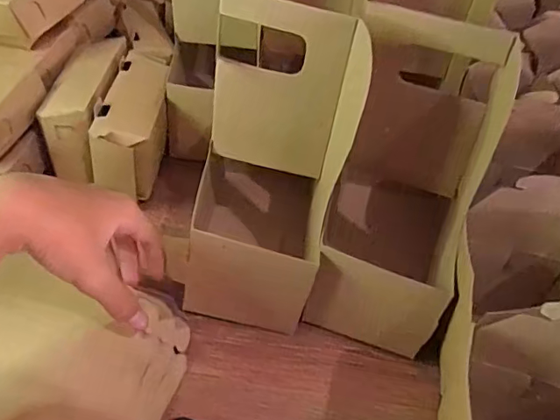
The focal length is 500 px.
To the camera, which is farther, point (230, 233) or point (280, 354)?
point (230, 233)

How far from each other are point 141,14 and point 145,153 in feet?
0.783

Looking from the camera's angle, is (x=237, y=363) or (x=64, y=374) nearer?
(x=64, y=374)

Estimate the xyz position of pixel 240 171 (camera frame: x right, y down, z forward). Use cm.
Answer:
(-4.2, -4.1, 52.9)

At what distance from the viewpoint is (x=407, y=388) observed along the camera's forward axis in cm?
37.6

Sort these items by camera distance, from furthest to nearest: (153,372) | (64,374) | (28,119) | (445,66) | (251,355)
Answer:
1. (445,66)
2. (28,119)
3. (251,355)
4. (153,372)
5. (64,374)

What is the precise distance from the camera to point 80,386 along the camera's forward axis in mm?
322

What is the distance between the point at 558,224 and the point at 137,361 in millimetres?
309

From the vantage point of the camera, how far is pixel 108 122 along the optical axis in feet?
1.432

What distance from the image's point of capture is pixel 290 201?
505mm

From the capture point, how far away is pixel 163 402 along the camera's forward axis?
0.350 meters

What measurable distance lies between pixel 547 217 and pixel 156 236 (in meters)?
0.276

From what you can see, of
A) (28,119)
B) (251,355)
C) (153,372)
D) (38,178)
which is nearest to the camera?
(38,178)

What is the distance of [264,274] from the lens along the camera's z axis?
0.399 meters

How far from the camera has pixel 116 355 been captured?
346 mm

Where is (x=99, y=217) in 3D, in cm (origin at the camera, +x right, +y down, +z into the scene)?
(-11.1, 0.4, 30.4)

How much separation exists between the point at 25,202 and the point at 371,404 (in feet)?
0.881

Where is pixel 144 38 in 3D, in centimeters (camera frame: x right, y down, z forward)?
(-15.2, -19.3, 54.8)

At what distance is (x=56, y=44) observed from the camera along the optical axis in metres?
0.499

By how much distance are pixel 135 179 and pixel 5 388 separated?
8.06 inches

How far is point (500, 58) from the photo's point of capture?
304 millimetres

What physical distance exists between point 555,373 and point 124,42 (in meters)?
0.480

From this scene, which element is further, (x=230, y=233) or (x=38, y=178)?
(x=230, y=233)
